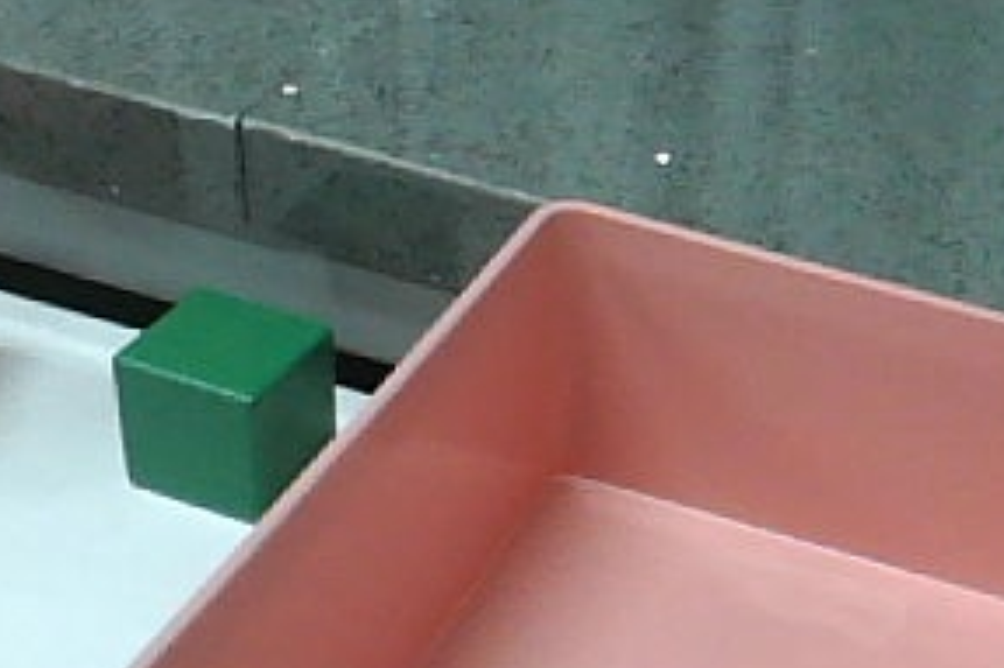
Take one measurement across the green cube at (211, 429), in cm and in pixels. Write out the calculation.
Physical size ≈ 6.7 cm
Edge pixels: (189, 502), (252, 302)
Size in the image = √((252 - 189)² + (502 - 302)²) = 210 px
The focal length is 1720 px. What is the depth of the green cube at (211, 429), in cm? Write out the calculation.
Distance = focal length · physical size / size in the image = 1720 · 6.7 / 210 = 54.9 cm
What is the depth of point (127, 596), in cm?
52.0
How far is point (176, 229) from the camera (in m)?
0.593
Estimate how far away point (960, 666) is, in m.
0.537
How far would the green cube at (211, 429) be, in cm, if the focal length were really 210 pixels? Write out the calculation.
Distance = focal length · physical size / size in the image = 210 · 6.7 / 210 = 6.7 cm
